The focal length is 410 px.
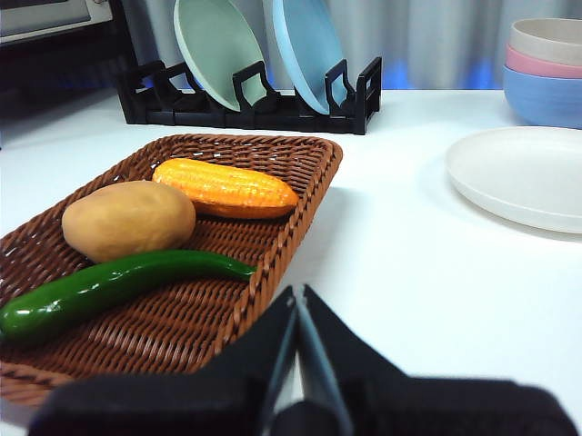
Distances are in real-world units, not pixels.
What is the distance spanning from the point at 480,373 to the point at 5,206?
494 millimetres

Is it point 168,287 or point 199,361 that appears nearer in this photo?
point 199,361

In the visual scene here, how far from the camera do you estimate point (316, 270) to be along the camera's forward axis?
1.042 feet

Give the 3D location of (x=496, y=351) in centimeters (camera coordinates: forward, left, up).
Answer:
(24.0, -11.6, -7.9)

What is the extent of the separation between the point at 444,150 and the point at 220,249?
311 mm

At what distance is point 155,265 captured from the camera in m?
0.274

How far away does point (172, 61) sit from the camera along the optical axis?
0.848m

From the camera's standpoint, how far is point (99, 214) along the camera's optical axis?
272mm

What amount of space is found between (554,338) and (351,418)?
0.233 m

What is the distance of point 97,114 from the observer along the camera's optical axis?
74.7 centimetres

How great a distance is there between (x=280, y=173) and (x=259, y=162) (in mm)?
25

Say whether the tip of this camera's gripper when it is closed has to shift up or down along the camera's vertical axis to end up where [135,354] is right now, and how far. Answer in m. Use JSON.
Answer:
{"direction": "down", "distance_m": 0.050}

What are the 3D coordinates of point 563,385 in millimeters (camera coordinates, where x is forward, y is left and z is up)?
(218, -141, -90)

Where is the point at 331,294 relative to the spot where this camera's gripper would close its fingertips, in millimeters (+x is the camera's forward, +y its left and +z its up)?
(170, -23, -26)

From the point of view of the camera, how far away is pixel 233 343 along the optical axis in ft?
0.298

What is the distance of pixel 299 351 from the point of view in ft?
0.377

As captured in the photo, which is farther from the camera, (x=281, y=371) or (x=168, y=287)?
(x=168, y=287)

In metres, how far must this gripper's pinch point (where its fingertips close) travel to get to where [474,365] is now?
0.158

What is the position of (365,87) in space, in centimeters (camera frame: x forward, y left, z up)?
(53.6, -8.7, 16.9)

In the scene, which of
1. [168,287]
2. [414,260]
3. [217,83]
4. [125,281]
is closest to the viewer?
[125,281]

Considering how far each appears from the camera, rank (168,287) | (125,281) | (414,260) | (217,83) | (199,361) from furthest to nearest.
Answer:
(217,83)
(414,260)
(168,287)
(125,281)
(199,361)

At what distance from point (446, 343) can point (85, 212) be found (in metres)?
0.246

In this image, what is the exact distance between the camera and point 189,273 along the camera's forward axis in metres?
0.285

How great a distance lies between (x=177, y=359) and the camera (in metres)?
0.233

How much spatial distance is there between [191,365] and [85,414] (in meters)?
0.188

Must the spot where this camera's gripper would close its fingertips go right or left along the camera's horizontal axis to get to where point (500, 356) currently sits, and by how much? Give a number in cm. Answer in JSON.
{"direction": "right", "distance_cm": 11.5}

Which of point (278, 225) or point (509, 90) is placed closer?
point (278, 225)
